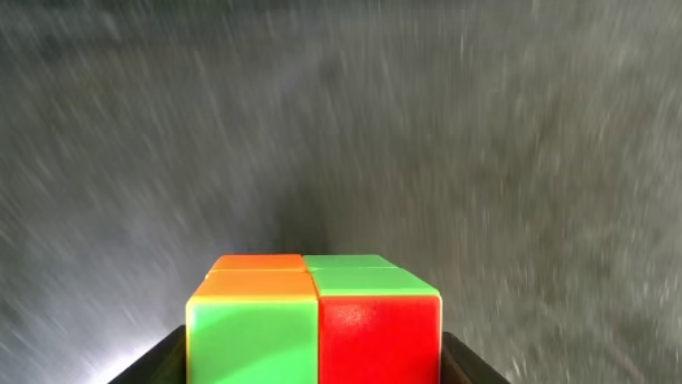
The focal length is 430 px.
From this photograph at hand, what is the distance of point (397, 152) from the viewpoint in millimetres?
189

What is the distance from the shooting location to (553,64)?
0.205 m

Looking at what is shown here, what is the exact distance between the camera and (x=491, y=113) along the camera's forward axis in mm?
197

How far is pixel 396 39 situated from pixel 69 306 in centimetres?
17.9

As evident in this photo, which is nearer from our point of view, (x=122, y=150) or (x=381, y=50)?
(x=122, y=150)

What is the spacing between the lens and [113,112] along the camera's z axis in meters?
0.175

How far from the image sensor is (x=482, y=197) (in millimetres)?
191

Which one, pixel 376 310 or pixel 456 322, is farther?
pixel 456 322

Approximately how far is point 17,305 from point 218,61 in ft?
0.424

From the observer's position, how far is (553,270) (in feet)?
0.625

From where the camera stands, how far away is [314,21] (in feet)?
0.631

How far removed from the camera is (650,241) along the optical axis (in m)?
0.199

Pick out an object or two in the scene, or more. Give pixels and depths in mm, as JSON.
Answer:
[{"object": "puzzle cube", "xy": [311, 345], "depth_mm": 77}]

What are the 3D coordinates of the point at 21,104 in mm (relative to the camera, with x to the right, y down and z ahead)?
(-133, -36, 169)

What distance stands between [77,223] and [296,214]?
90mm

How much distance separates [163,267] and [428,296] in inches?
4.92

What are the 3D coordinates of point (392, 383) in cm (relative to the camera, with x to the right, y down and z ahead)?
(0.9, 3.5, 7.8)
